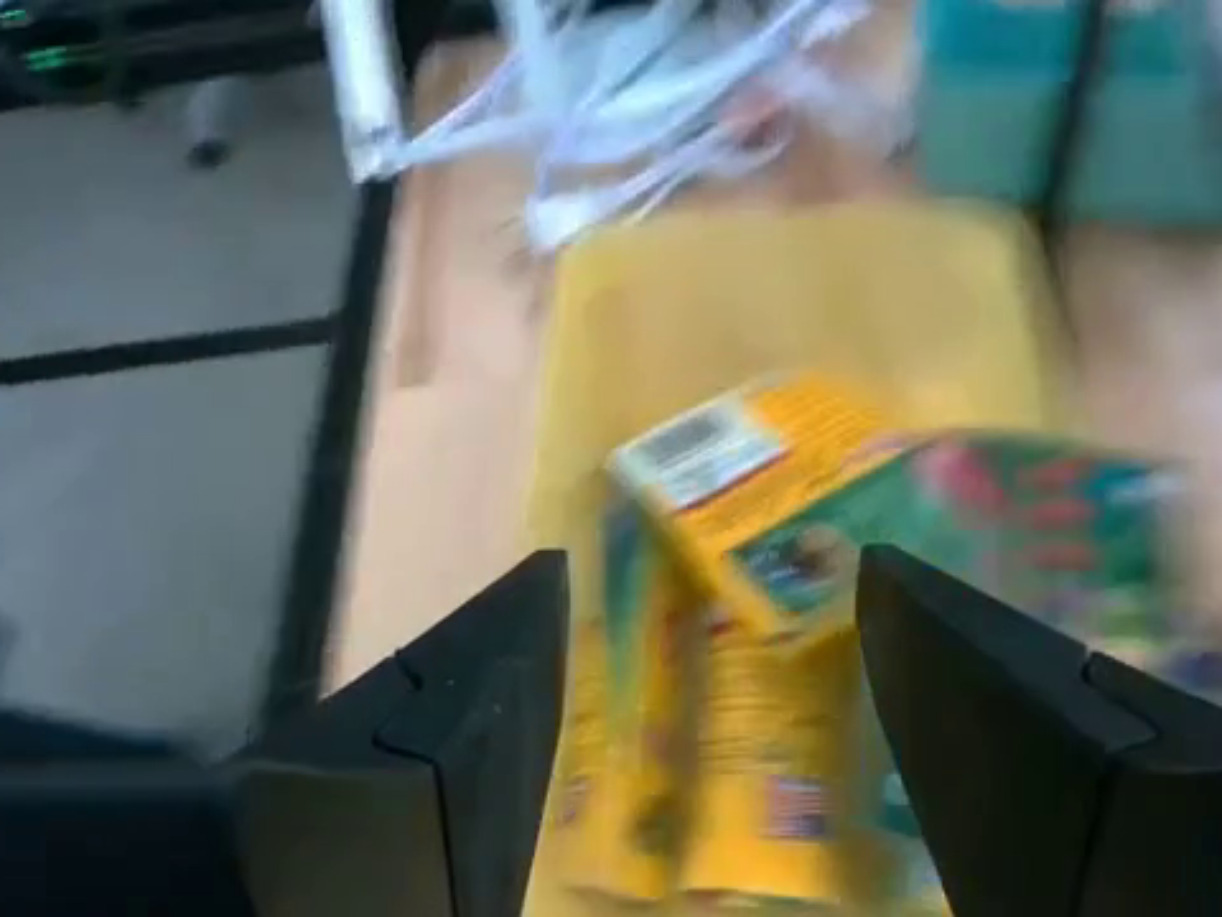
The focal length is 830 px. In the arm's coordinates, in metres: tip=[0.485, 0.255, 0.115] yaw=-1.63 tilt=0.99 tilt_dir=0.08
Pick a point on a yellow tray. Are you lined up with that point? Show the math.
Yellow tray: pixel (879, 291)
Spot straight below the gripper: (781, 771)
Gap right in the image ≈ 0.041 m
Gap up in the image ≈ 0.139 m
Image right, in the arm's axes = (cos(yaw), sin(yaw)) = (cos(-1.63), sin(-1.63)) = (-0.059, -0.998)
Image up, in the arm's axes = (-sin(yaw), cos(yaw)) = (0.998, -0.059)
Move = gap right × image right + gap up × image up = 0.041 × (-0.059, -0.998) + 0.139 × (0.998, -0.059) = (0.136, -0.049) m
Target = tip + move = (0.485, 0.255) + (0.136, -0.049) = (0.621, 0.206) m
Distance to move = √(0.136² + (-0.049)²) = 0.145 m
Lined up (within 0.02 m)? 0.145 ≥ 0.02, so no
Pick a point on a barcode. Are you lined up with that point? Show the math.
Barcode: pixel (675, 441)
Spot straight below the gripper: (781, 771)
Gap right in the image ≈ -0.024 m
Gap up in the image ≈ 0.100 m
Image right, in the arm's axes = (cos(yaw), sin(yaw)) = (cos(-1.63), sin(-1.63)) = (-0.059, -0.998)
Image up, in the arm's axes = (-sin(yaw), cos(yaw)) = (0.998, -0.059)
Move = gap right × image right + gap up × image up = -0.024 × (-0.059, -0.998) + 0.100 × (0.998, -0.059) = (0.101, 0.018) m
Target = tip + move = (0.485, 0.255) + (0.101, 0.018) = (0.586, 0.273) m
Distance to move = √(0.101² + 0.018²) = 0.103 m
Lined up (within 0.02 m)? 0.103 ≥ 0.02, so no
